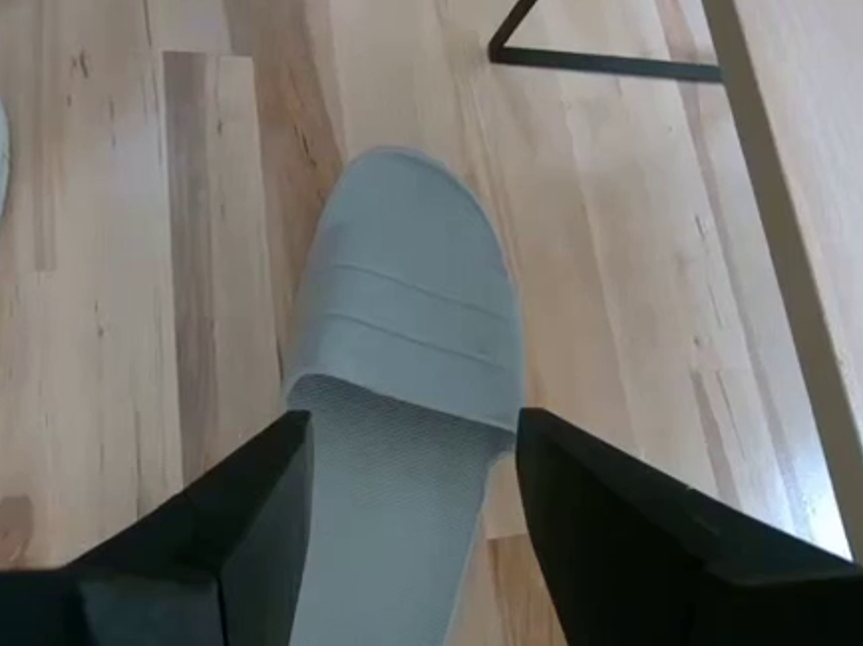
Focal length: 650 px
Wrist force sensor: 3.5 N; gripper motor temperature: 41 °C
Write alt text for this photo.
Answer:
A robot gripper's two black fingers are positioned around an open-backed slipper on the floor.
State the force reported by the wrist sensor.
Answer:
The wrist sensor reports a force of 3.5 N.
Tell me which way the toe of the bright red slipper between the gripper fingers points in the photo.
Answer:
The slipper between the gripper fingers is grey, not bright red, and its toe points toward the top of the photo.
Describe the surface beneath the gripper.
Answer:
It is a light wood-look floor with darker brown streaks and knots.
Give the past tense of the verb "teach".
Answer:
Taught
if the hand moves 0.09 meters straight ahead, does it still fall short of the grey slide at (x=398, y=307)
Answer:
Yes.
